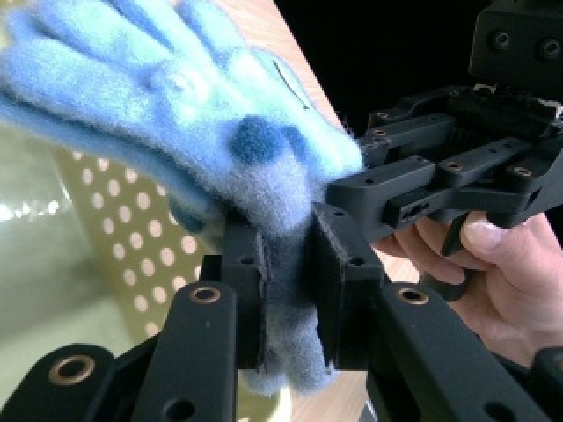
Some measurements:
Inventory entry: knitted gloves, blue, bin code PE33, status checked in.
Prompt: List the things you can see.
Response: Blue gloves, a pale green basket with holes, black grippers, a person's hand and a light wooden surface.

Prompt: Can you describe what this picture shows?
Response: Black gripper jaws are pinching fuzzy blue knitted gloves over a pale green perforated basket, while a person's hand holds another black gripper device on the right.

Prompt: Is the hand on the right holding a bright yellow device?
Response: No, the device held by the hand on the right is black.

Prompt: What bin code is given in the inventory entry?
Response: PE33

Prompt: camera to the surface at (461,243) distance pls
Use centimetres. Format: JSON
Response: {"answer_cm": 16.8}

